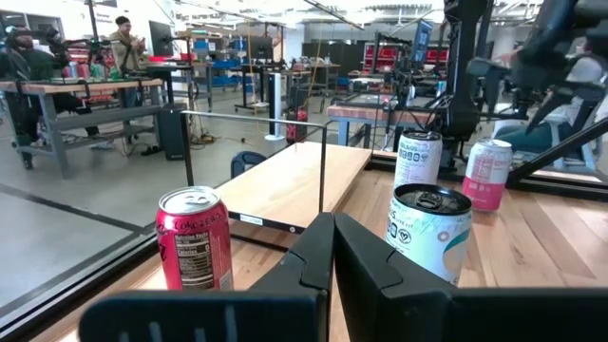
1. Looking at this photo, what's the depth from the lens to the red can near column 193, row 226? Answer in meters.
It's 0.26 meters away.
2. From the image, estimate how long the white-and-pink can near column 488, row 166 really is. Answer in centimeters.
close to 13 centimeters
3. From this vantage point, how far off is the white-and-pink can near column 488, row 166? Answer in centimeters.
The camera is 53 centimeters from the white-and-pink can near column 488, row 166.
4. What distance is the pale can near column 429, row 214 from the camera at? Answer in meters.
That's 0.21 meters.
